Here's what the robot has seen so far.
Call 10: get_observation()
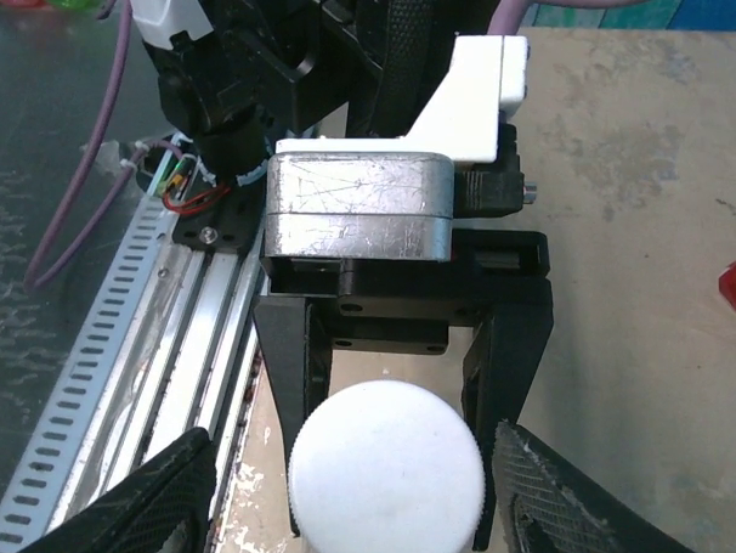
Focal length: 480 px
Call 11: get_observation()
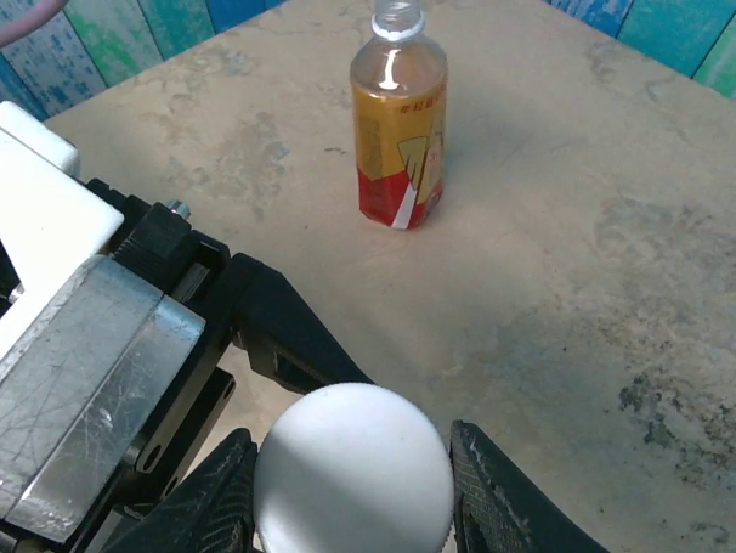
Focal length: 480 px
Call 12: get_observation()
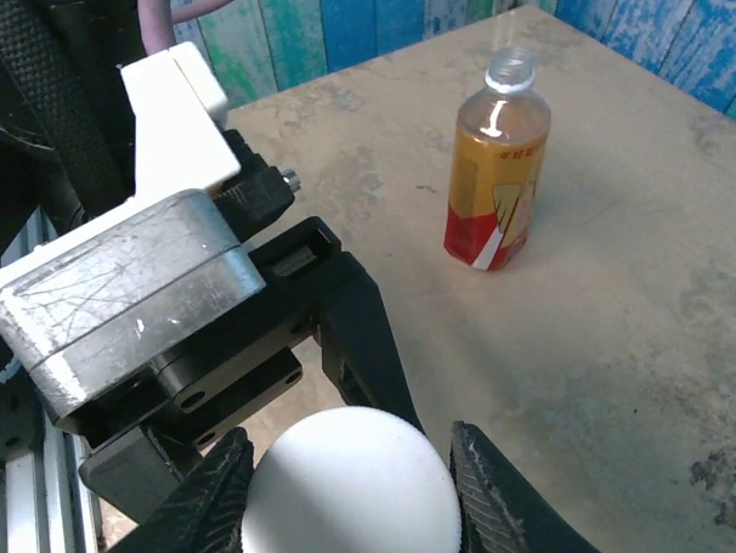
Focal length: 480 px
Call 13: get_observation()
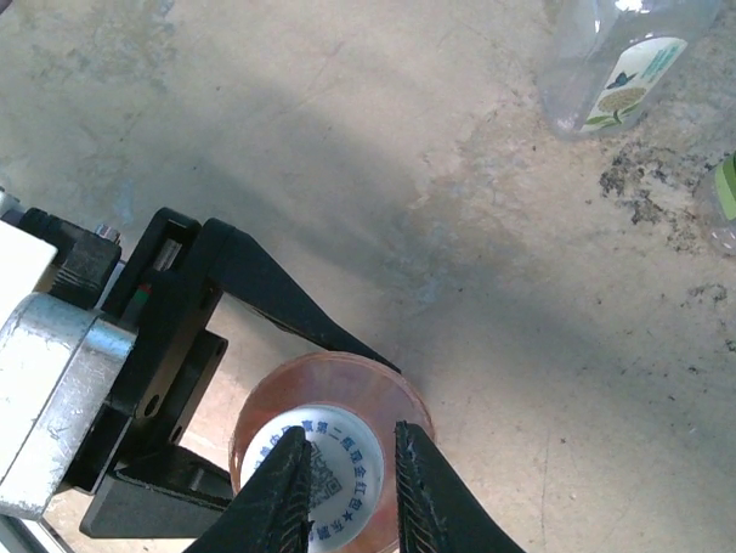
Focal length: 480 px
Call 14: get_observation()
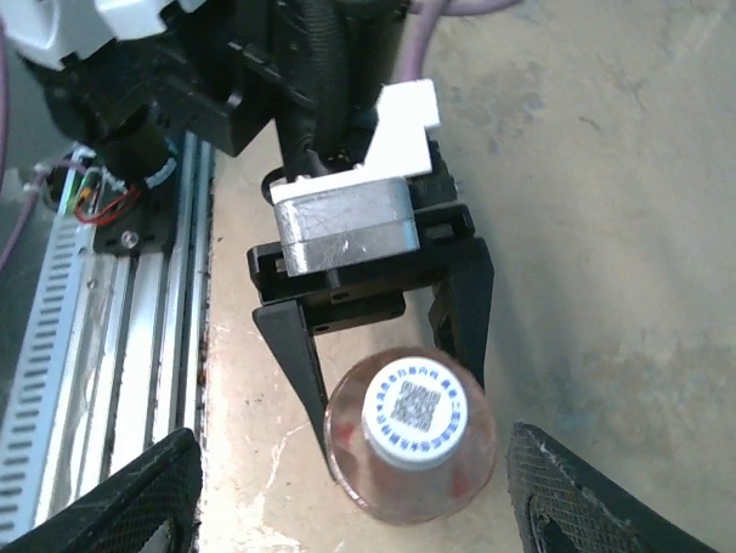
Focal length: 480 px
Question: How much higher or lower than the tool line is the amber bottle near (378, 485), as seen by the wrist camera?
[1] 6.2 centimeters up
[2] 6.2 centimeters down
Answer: 2

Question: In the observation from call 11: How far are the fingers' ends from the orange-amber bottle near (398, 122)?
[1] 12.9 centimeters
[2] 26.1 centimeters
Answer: 2

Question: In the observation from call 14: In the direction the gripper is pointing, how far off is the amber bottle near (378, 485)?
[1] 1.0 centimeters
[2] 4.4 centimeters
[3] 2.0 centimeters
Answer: 2

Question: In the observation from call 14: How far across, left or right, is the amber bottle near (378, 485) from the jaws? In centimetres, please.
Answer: 0.8 centimeters to the right

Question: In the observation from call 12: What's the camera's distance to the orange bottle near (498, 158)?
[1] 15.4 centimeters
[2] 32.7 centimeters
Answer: 2

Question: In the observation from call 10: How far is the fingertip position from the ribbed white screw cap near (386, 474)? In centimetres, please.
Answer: 0.8 centimeters

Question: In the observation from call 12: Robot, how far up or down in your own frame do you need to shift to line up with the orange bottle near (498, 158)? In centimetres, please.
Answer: 0.1 centimeters up

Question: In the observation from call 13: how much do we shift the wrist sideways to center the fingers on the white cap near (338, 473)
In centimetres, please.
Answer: 0.3 centimeters to the left

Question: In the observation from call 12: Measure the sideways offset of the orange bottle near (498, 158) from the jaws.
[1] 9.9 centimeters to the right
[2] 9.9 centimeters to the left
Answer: 1

